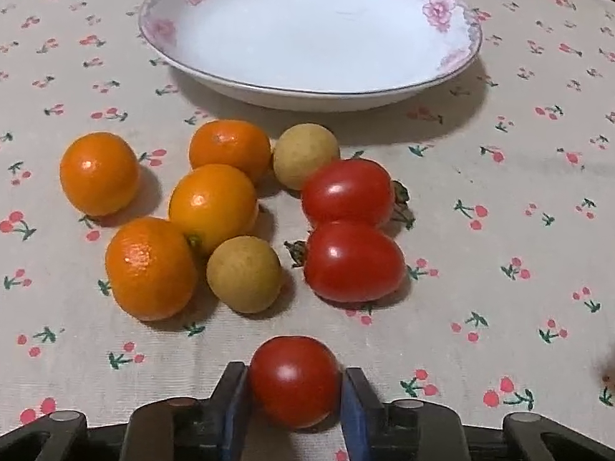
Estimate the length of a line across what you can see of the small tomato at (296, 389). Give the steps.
Actual size ≈ 2.8 cm
Edges: (296, 336), (296, 431)
Size in the image = 431 - 336 = 95 px
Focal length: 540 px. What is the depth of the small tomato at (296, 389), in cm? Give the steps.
Distance from the camera = focal length · actual size / size in the image = 540 · 2.8 / 95 = 15.9 cm
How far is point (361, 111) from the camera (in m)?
0.265
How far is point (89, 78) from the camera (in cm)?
27.6
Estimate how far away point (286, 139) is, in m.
0.218
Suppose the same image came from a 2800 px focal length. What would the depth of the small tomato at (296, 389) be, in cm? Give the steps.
Distance from the camera = focal length · actual size / size in the image = 2800 · 2.8 / 95 = 82.5 cm
